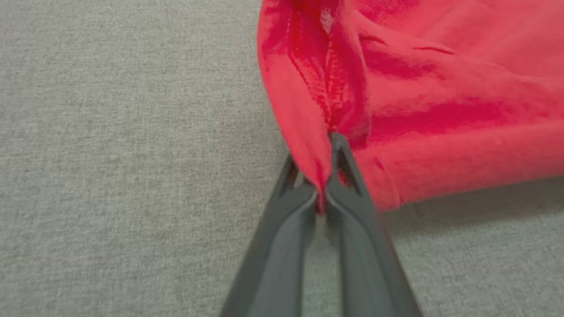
<question>Estimate the real-world distance between pixel column 161, row 280 and the red cloth at column 421, row 94. Measure in centimeters. No need to be exact.</question>
<answer>Just about 13 cm.</answer>
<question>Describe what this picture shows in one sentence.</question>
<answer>A gripper with two dark fingers is pinching the edge of a crumpled red cloth over a grey, fabric-like surface.</answer>
<question>What's the camera depth reading for the red cloth at column 421, row 94 (centimeters)? No need to be exact.</question>
<answer>14 cm from the camera.</answer>
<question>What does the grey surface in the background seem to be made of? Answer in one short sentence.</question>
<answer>It seems to be covered in a woven fabric.</answer>
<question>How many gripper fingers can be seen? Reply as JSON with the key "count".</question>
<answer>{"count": 2}</answer>
